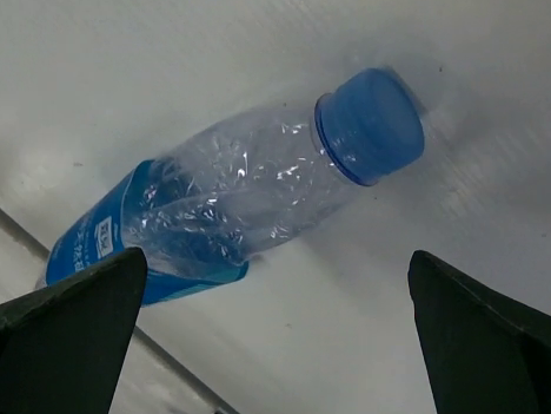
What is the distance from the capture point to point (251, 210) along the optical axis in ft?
0.629

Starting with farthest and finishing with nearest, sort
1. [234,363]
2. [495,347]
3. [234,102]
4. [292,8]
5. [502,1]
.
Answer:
[234,363], [234,102], [292,8], [502,1], [495,347]

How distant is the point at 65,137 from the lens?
0.788 ft

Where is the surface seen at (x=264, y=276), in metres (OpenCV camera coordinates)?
(-0.006, 0.036, 0.244)

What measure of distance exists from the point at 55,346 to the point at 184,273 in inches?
3.93

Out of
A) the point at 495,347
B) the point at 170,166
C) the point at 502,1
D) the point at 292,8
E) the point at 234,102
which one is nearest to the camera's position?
the point at 495,347

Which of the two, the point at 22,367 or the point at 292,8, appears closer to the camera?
the point at 22,367

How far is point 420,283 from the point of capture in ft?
0.444

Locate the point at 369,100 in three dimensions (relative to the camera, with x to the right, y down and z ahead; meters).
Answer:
(0.027, -0.030, 0.131)

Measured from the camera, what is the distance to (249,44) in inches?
6.36

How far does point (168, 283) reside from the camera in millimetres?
199

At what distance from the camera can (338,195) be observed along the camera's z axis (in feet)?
0.610

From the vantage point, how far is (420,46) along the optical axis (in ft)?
0.450

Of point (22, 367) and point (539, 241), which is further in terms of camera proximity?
point (539, 241)

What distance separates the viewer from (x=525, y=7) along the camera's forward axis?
119 mm

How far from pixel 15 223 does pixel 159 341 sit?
0.434 feet

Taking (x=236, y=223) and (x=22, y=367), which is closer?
(x=22, y=367)

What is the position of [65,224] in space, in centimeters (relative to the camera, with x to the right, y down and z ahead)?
(-13.4, 1.1, 29.9)

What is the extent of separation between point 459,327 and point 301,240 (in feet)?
0.378

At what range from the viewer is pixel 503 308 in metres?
0.093

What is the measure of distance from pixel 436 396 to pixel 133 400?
39.4cm

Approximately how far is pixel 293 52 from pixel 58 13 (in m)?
0.104

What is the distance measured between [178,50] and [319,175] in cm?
7.2
